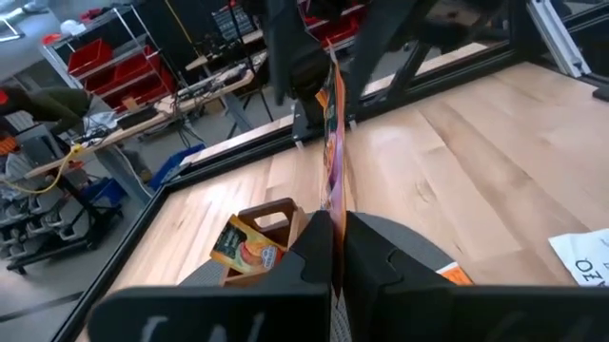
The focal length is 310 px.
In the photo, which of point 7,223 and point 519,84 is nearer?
point 519,84

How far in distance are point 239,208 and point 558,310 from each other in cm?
48.3

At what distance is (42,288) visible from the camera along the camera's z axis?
237.3 cm

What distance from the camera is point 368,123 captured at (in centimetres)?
55.3

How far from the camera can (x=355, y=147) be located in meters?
0.505

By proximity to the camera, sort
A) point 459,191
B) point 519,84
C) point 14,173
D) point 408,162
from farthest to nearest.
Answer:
point 14,173, point 519,84, point 408,162, point 459,191

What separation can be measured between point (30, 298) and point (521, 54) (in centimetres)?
324.2

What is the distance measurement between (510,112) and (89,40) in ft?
16.601

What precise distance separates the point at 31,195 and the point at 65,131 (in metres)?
0.538

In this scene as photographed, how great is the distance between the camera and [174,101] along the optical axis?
2.043m

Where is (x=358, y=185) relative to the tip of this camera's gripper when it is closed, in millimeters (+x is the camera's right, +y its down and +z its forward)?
(59, -3, 310)

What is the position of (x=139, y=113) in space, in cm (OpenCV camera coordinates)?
(-112.8, -40.5, 206.0)

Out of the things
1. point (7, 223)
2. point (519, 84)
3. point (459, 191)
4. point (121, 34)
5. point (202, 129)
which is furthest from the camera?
point (121, 34)

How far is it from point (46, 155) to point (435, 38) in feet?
8.838

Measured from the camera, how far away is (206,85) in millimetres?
2019

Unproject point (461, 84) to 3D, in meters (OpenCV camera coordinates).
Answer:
(0.269, -0.157, 0.536)

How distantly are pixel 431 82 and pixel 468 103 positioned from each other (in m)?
0.091

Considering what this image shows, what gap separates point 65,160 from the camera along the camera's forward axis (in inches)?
82.18

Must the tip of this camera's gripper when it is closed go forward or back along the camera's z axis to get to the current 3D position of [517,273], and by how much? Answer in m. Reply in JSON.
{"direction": "forward", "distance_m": 0.132}

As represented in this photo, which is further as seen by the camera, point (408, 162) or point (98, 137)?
point (98, 137)

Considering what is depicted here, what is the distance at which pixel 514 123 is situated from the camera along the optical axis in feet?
1.295

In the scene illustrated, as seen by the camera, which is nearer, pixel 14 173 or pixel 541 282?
pixel 541 282

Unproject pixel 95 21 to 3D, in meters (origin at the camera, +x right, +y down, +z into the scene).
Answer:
(-2.693, -1.943, 3.880)

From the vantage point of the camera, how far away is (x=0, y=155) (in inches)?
83.05

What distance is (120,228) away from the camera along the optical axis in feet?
8.806

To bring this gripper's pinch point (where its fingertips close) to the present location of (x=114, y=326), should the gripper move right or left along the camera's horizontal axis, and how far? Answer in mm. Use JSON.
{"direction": "left", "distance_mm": 32}

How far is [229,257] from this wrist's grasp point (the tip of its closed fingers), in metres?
0.220
